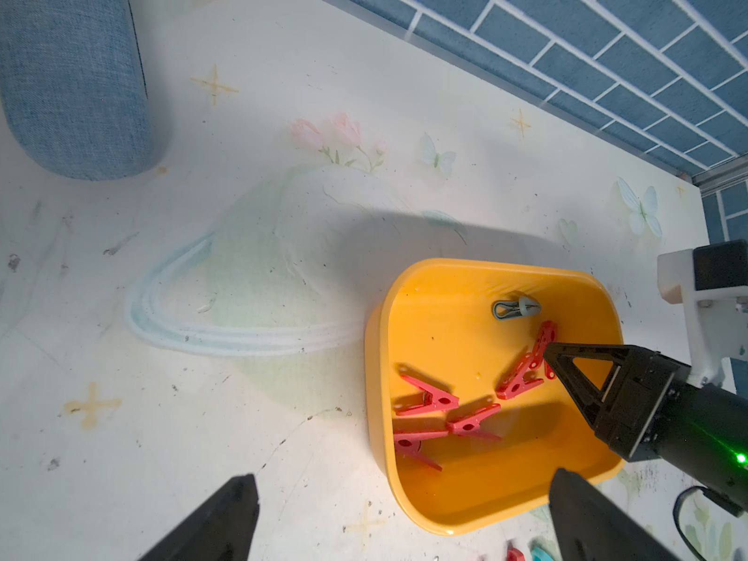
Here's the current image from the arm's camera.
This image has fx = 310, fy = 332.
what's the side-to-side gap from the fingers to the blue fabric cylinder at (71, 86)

left by 17.7 cm

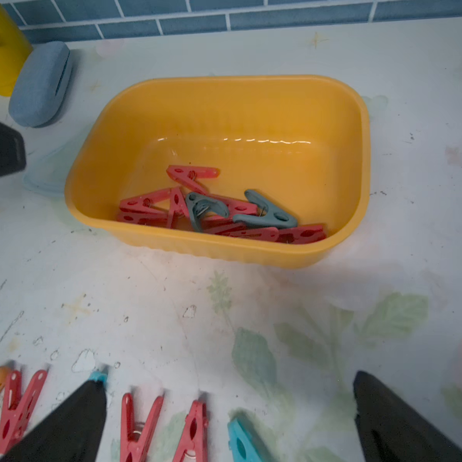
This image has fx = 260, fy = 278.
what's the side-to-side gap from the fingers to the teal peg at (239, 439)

right by 1.1 cm

